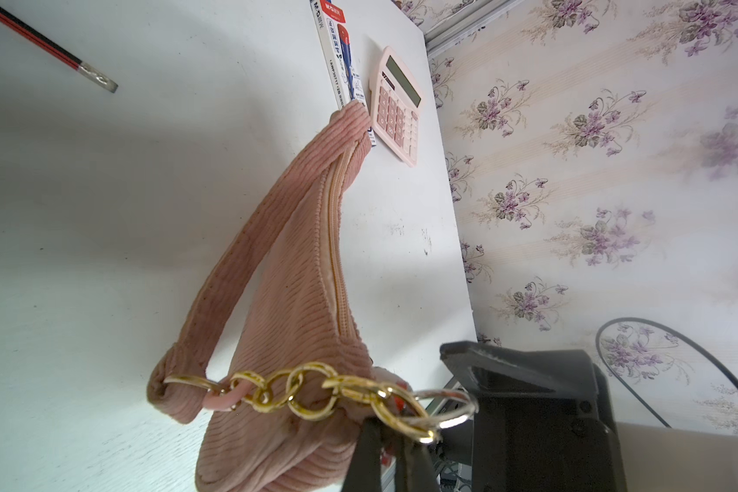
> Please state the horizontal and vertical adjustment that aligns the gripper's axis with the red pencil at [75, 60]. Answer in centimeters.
20.8 cm to the left and 11.0 cm up.
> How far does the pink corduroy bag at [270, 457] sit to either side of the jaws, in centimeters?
4.3 cm to the left.
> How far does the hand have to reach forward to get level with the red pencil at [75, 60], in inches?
6.5 in.
